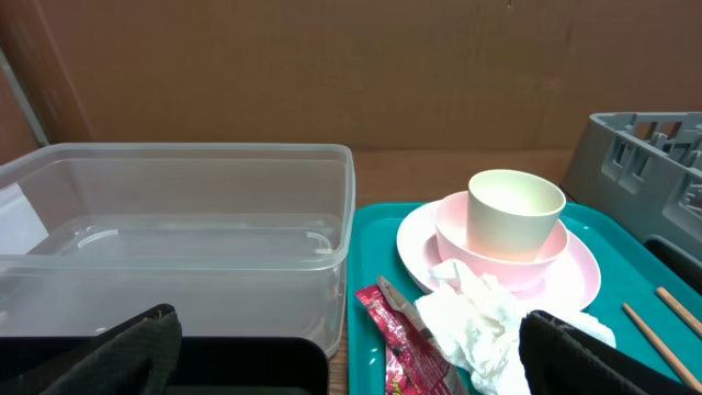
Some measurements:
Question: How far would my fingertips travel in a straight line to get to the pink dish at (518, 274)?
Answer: About 23.7 centimetres.

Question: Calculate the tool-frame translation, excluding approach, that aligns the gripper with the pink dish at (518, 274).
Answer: Right: 13.5 centimetres and down: 11.0 centimetres.

